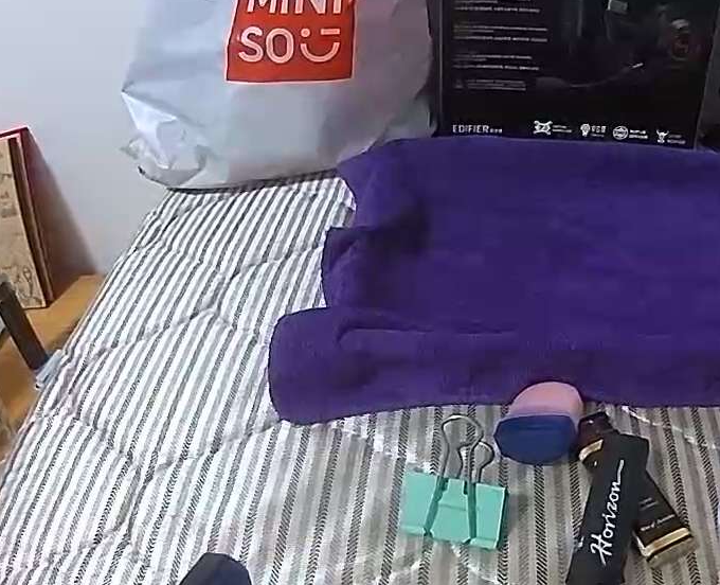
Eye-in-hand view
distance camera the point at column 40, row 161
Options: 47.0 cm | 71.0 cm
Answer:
71.0 cm
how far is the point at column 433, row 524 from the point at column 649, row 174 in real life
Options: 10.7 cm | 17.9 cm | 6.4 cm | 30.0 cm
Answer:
30.0 cm
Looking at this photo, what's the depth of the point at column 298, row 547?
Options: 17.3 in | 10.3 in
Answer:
10.3 in
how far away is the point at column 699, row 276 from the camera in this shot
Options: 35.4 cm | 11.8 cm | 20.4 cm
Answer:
35.4 cm
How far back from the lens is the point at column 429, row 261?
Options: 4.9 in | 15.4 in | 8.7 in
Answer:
15.4 in
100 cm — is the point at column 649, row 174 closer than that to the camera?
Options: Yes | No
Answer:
Yes
